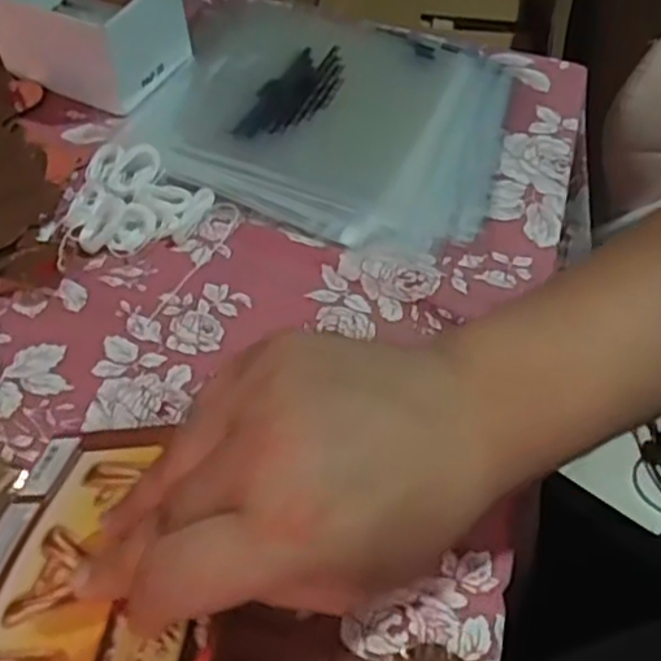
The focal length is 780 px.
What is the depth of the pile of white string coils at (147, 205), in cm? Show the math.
Edges: (71, 200), (215, 200)
Physical size ≈ 9.5 cm
Size in pixels = 215 − 71 = 144 px
Distance = focal length × physical size / size in pixels = 780 × 9.5 / 144 = 51.5 cm
